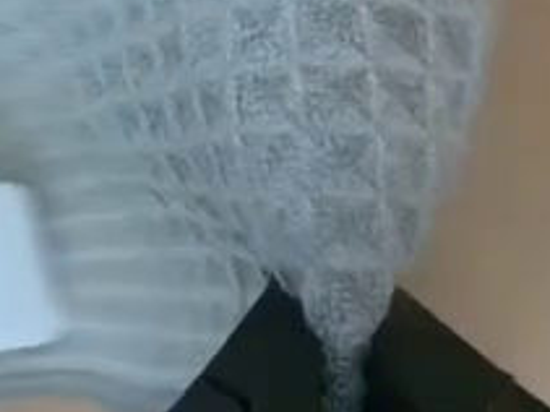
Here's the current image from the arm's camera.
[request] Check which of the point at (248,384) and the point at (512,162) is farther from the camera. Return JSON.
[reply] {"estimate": "point at (512,162)"}
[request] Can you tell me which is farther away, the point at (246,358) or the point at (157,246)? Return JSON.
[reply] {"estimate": "point at (157,246)"}
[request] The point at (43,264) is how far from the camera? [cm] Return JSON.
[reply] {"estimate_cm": 17.2}
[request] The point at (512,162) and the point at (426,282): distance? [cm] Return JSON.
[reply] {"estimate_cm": 2.7}
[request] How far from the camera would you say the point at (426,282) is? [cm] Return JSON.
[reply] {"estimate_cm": 15.1}
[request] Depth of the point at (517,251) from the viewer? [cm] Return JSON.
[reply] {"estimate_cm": 14.2}
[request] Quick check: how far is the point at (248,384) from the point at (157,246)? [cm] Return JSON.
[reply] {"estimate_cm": 8.6}
